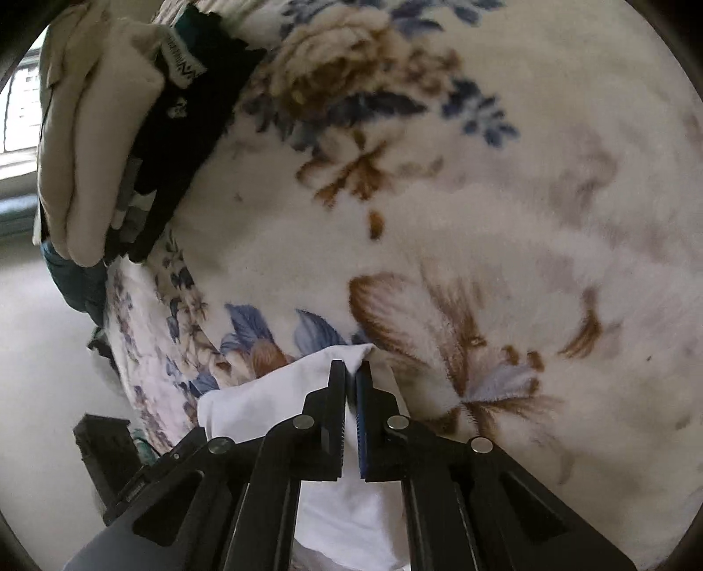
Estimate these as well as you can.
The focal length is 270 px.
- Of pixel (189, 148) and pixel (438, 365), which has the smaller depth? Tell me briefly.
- It looks like pixel (438, 365) is nearer.
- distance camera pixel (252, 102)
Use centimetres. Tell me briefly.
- Maybe 16.2cm.
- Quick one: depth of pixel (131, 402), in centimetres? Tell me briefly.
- 63.9cm, roughly.
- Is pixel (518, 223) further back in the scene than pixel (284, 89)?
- no
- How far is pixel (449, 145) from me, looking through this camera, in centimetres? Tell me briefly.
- 10.2cm or so.
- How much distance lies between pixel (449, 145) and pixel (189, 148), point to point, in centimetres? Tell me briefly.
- The distance is about 21.9cm.
